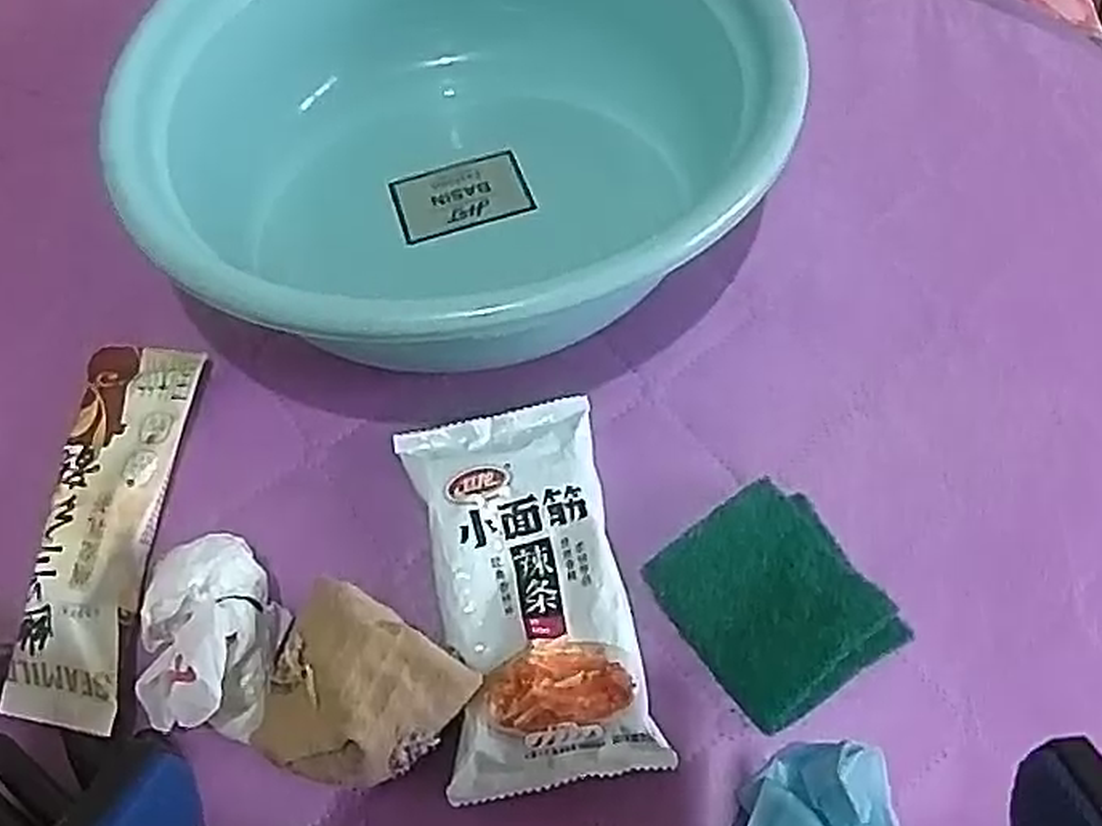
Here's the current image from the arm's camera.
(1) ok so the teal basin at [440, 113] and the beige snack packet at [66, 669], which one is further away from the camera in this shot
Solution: The teal basin.
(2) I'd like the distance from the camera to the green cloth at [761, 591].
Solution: 332 millimeters.
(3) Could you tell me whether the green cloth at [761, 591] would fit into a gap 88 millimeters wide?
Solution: Yes.
